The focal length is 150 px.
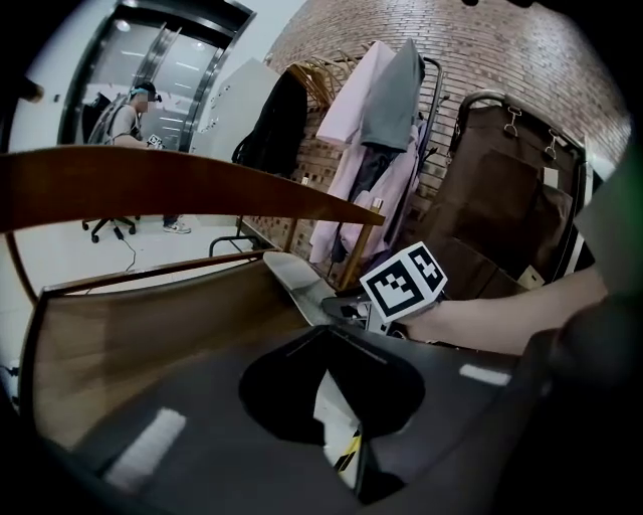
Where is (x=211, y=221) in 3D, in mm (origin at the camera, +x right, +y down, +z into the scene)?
(-1206, -355, 1438)

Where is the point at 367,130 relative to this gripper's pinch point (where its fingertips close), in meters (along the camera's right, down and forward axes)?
(0.104, -0.357, 0.193)

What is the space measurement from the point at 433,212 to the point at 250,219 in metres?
1.600

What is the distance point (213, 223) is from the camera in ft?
4.803

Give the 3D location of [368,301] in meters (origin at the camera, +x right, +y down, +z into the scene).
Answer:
(0.061, 0.062, 0.189)

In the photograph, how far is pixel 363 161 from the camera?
489 mm

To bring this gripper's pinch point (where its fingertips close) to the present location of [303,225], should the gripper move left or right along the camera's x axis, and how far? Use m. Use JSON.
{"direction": "left", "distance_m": 0.138}

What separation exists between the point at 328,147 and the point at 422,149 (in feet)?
2.208

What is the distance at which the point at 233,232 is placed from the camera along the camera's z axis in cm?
152.1

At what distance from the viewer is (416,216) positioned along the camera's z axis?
2.249 feet

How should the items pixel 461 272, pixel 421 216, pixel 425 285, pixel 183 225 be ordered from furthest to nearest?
pixel 183 225
pixel 421 216
pixel 461 272
pixel 425 285

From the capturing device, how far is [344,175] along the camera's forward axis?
501 mm

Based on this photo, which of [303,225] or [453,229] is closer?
[453,229]

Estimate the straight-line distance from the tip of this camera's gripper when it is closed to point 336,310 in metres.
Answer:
0.139

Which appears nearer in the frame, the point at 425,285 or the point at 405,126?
the point at 425,285

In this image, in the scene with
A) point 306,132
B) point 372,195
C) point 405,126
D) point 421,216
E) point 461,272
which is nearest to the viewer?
point 461,272

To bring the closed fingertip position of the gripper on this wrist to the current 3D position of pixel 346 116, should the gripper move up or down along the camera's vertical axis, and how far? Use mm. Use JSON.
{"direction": "up", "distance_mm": 446}

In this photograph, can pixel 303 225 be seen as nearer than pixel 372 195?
No

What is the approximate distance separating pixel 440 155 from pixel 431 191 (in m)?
0.199

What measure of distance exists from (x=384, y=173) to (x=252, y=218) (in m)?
1.395

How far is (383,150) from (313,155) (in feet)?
2.234

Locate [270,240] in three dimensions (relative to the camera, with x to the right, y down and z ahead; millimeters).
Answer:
(-466, -121, 1352)

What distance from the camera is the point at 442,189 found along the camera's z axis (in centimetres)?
30.5

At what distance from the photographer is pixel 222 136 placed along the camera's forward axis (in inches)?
41.88

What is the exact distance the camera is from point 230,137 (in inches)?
44.14

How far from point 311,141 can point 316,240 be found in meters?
0.866

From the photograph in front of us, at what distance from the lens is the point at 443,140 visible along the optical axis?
1.741 ft
